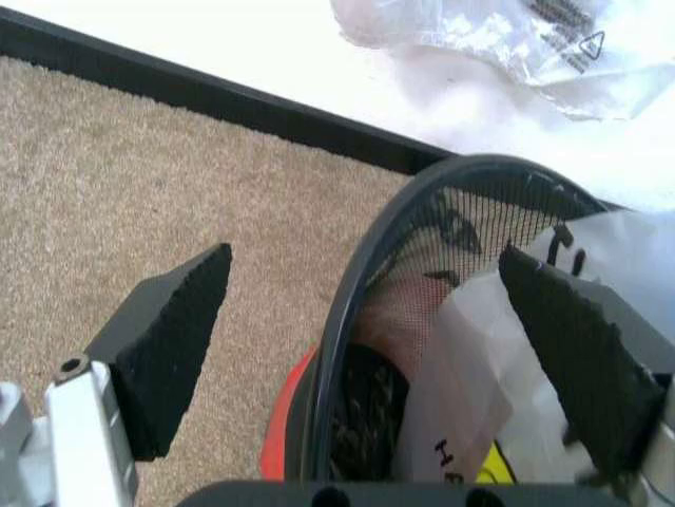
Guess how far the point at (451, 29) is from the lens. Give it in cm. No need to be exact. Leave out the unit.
32

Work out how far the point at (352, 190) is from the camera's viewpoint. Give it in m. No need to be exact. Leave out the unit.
0.48

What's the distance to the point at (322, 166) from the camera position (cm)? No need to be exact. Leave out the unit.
48

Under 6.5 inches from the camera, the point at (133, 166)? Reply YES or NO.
NO

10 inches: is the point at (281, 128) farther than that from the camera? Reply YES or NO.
YES

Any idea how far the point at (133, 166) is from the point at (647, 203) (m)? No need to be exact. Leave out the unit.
0.77

